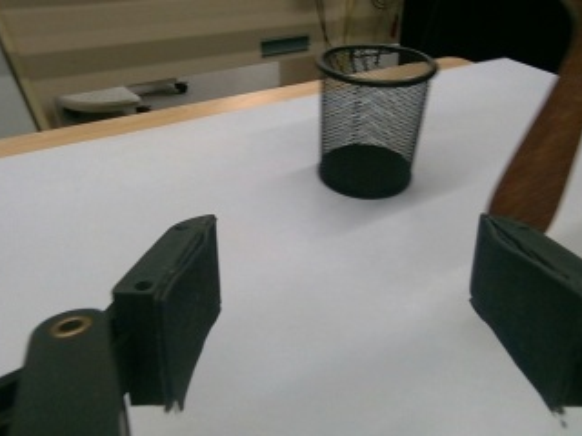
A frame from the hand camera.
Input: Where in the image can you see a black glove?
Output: I can't tell, because I don't see any black glove.
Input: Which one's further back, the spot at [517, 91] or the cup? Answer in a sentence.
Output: I'd go with the spot at [517, 91].
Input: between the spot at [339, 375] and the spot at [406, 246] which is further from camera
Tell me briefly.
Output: the spot at [406, 246]
